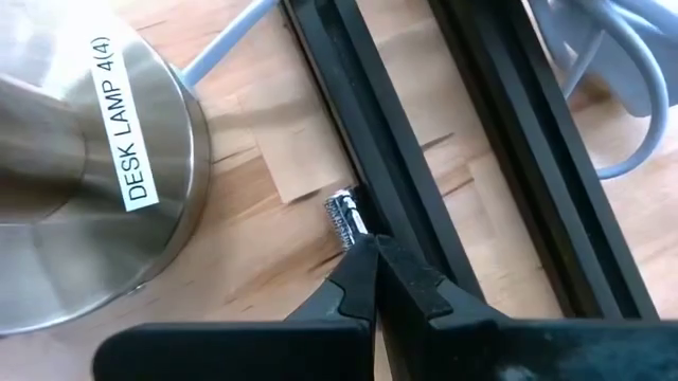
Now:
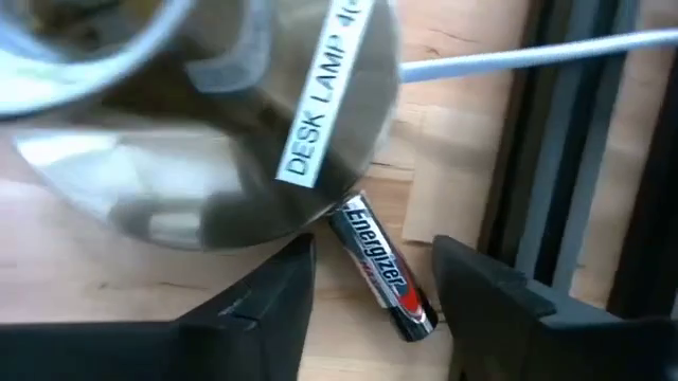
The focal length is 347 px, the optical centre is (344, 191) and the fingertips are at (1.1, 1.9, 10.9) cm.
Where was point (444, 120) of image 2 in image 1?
[256, 93]
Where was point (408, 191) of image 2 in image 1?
[264, 163]
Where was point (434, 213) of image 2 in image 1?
[298, 166]
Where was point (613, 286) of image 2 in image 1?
[488, 139]
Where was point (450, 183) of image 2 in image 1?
[297, 135]
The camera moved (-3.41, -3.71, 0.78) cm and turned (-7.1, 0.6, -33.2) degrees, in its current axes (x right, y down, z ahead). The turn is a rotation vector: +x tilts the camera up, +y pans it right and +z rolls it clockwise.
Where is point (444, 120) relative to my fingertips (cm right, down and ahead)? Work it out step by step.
Same point in image 1: (256, 93)
Lens distortion: small
With the camera's turn undone = (256, 93) rotated by (7.1, -0.6, 33.2) degrees = (332, 11)
Shift in x = 332 - 444 = -112 px
Pixels from centre = 332 - 344 = -12 px
Depth = (focal length · move right - pixels from centre · move ahead) / shift = (347 · (-3.41) - (-12) · 0.78) / (-112) = (-1183.27 - (-9.36)) / (-112) = -1173.91 / (-112) = 10.5 cm
Right of the camera = (x - centre x) · depth / focal length = (444 - 344) · 10.5 / 347 = 3.0 cm
Down from the camera = (y - centre y) · depth / focal length = (120 - 191) · 10.5 / 347 = -2.1 cm
Offset = (right, down, depth) - fingertips = (3.0, -2.1, 10.5) - (1.1, 1.9, 10.9) = (1.9, -4.0, -0.4) cm
Between the fingers? no
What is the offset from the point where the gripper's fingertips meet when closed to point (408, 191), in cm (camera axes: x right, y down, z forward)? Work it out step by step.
Same point in image 1: (264, 163)
Lens distortion: small
With the camera's turn undone = (264, 163) rotated by (7.1, -0.6, 33.2) degrees = (300, 80)
Shift in y = 80 - 191 = -111 px
Pixels from centre = 80 - 191 = -111 px
Depth = (focal length · move down - pixels from centre · move ahead) / shift = (347 · (-3.71) - (-111) · 0.78) / (-111) = (-1287.37 - (-86.58)) / (-111) = -1200.79 / (-111) = 10.8 cm
Right of the camera = (x - centre x) · depth / focal length = (408 - 344) · 10.8 / 347 = 2.0 cm
Down from the camera = (y - centre y) · depth / focal length = (191 - 191) · 10.8 / 347 = 0.0 cm
Offset = (right, down, depth) - fingertips = (2.0, 0.0, 10.8) - (1.1, 1.9, 10.9) = (0.9, -1.9, -0.1) cm
Between the fingers? maybe
